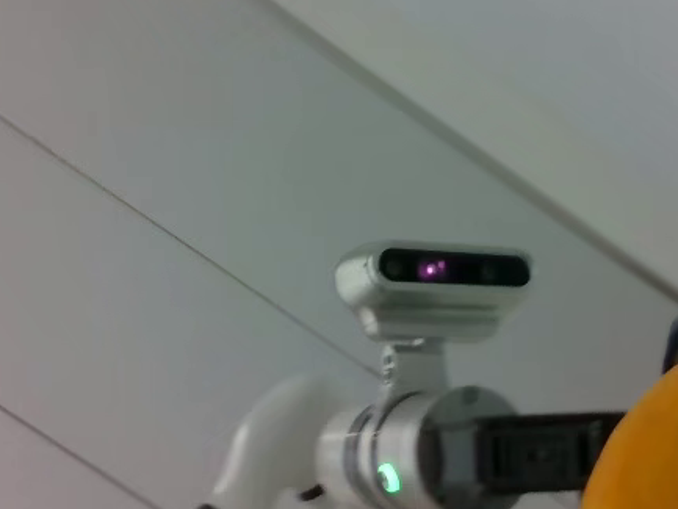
what's the real distance the point at (597, 2) to the point at (348, 162)
Report lengths in m. Answer: 0.65 m
I'd like the distance from the camera to the point at (597, 2). Report lengths in m. Answer: 0.68 m
The point at (357, 171) from the point at (33, 180), distance? Report lengths in m. Answer: 0.44 m
How far does the camera sit from the point at (74, 221)? Report lengths in m. Answer: 1.33 m
What distance separates the point at (33, 180) from the camera? Report lengths in m. Answer: 1.33 m
Estimate how far from the lens the point at (143, 58) is. Report lengths in m. Answer: 1.32 m
